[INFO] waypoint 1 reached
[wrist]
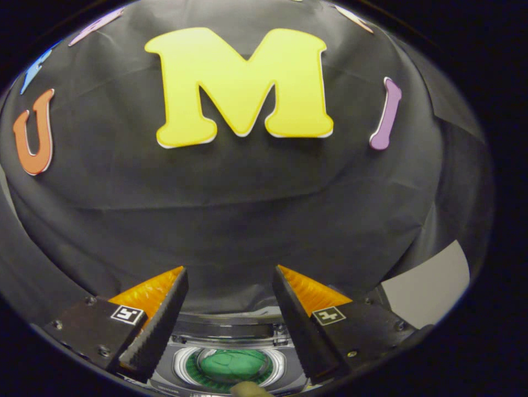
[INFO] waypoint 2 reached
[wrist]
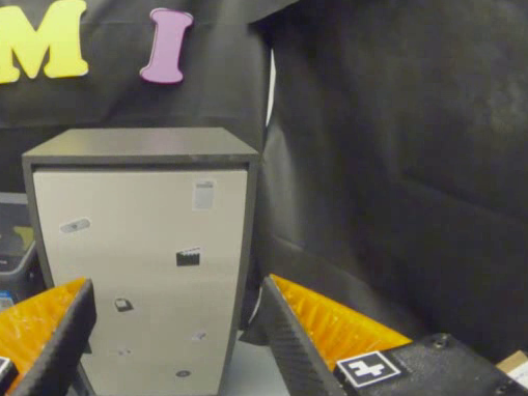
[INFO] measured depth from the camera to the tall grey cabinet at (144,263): 53.8 centimetres
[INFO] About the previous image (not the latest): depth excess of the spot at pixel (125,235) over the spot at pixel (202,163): 5.5 centimetres
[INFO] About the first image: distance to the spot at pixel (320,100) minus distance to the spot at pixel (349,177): -15.9 centimetres
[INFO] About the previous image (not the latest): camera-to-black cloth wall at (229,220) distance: 43.3 centimetres
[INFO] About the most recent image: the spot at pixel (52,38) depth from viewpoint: 79.4 centimetres
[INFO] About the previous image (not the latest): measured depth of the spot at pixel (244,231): 46.6 centimetres
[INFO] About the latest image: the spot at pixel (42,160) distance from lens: 41.3 centimetres
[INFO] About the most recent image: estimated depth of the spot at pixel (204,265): 58.0 centimetres
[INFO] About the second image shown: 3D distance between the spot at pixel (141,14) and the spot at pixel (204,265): 93.7 centimetres
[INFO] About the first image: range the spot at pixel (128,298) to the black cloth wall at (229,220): 36.6 centimetres
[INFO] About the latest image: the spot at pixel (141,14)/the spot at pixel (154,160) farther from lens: the spot at pixel (141,14)
